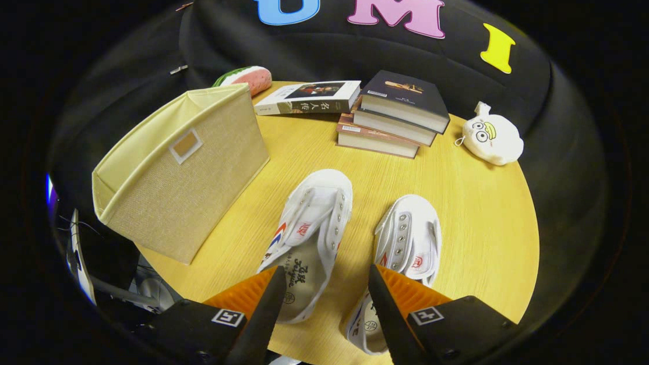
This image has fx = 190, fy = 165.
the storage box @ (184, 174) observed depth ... 0.19 m.
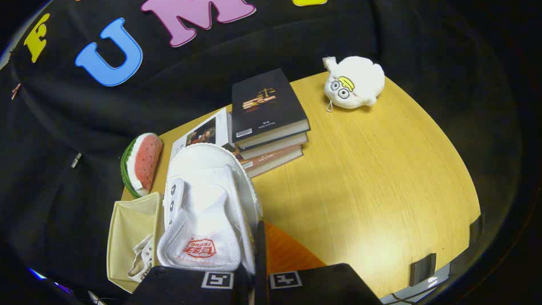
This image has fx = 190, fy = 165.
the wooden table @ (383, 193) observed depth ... 0.34 m.
